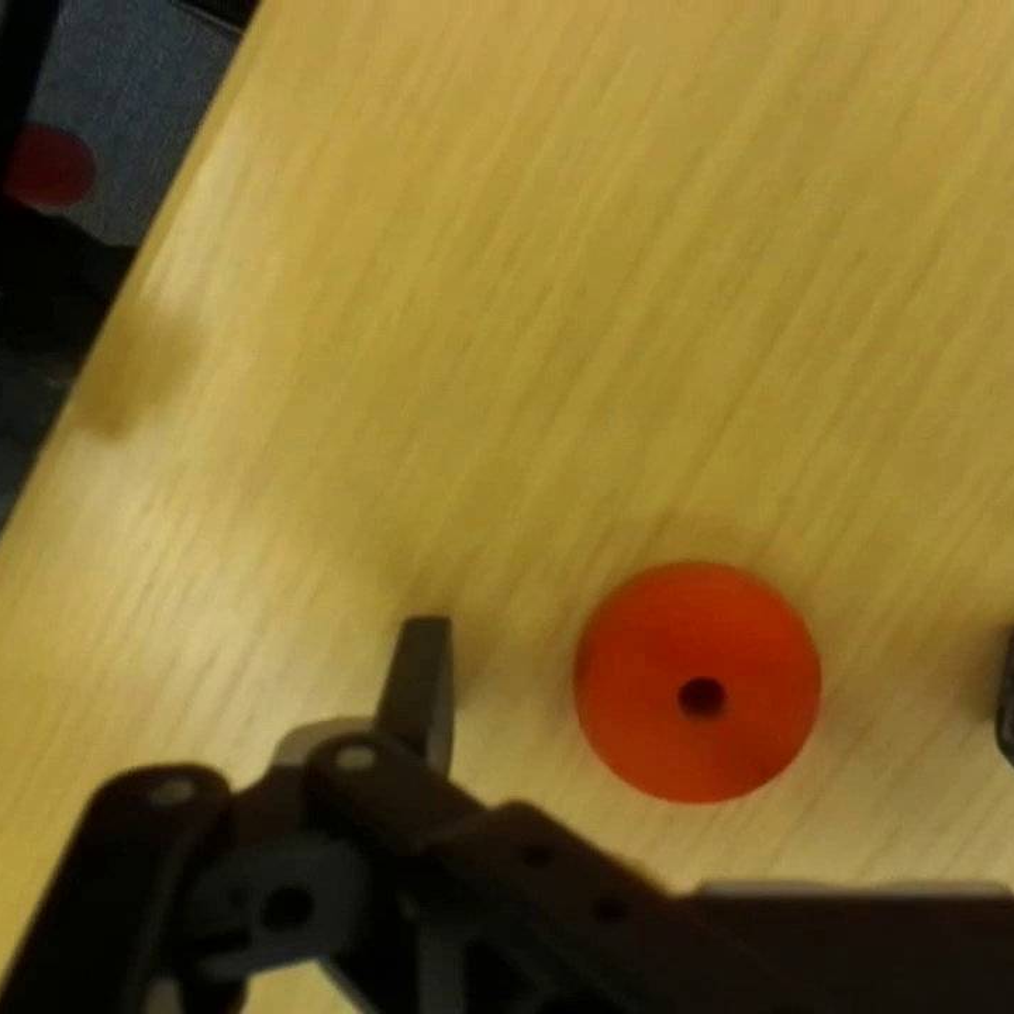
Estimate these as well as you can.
What's the actual width across the orange disc at pixel column 697, row 659, in cm? Digits only.
Answer:
3.6
The orange disc at pixel column 697, row 659 is how far from the camera, in cm? Digits only.
Answer:
15.2
